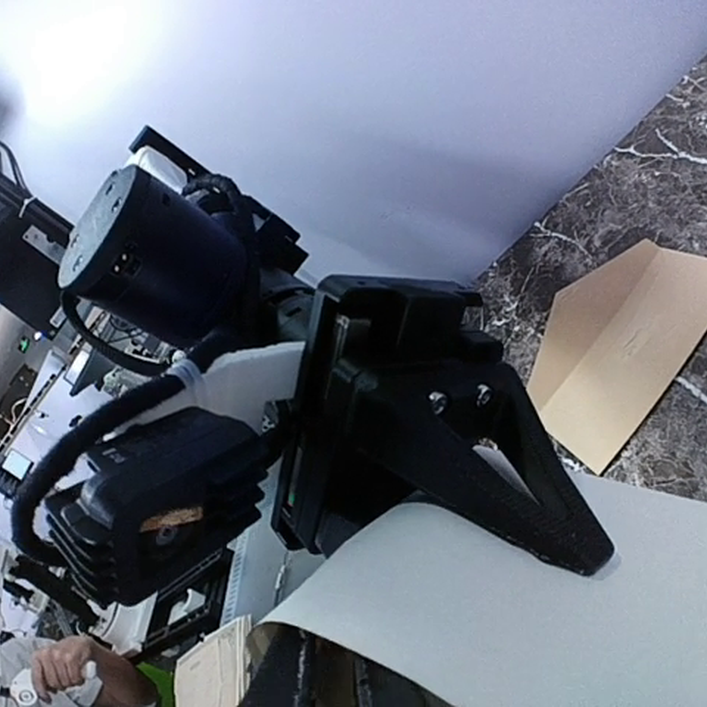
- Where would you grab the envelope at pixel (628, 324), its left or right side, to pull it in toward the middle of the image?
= left
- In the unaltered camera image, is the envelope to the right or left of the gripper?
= right
